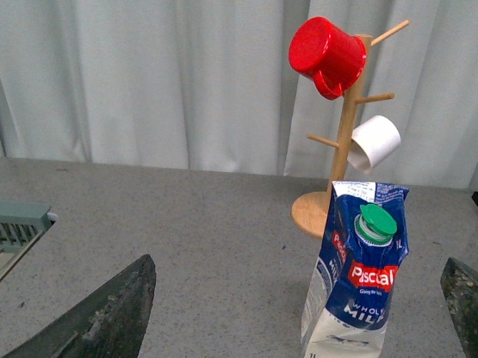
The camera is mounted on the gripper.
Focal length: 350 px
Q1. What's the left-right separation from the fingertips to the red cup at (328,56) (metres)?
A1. Maybe 0.06 metres to the right.

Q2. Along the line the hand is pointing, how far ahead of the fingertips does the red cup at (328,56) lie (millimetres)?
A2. 344 millimetres.

